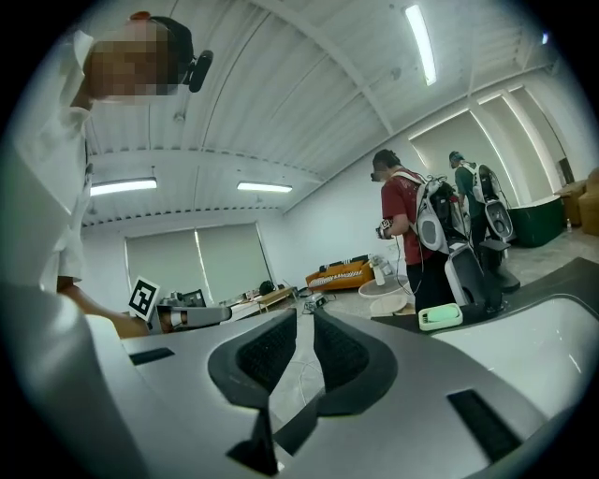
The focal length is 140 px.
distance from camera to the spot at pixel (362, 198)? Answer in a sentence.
From the viewpoint of this photo, the spot at pixel (362, 198) is 2.99 m away.
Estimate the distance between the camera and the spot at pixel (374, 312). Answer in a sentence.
The spot at pixel (374, 312) is at a depth of 1.45 m.
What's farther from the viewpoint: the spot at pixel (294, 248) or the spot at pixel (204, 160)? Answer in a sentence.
Of the spot at pixel (294, 248) and the spot at pixel (204, 160), the camera is farther from the spot at pixel (294, 248).
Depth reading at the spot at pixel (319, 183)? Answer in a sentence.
Measured from the camera, the spot at pixel (319, 183) is 3.51 m away.
